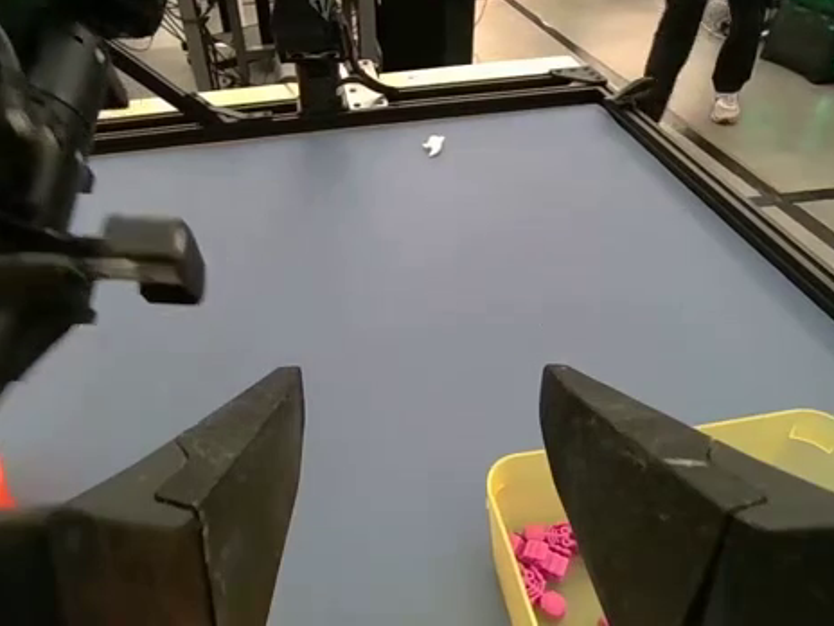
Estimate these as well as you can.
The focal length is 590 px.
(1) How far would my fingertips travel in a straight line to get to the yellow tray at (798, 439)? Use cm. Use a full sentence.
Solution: Distance from the claw tips to the yellow tray at (798, 439) is estimated at 29.6 cm.
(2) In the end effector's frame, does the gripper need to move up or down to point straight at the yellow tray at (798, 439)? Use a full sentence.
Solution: In the end effector's frame, the vertical direction toward the yellow tray at (798, 439) is down.
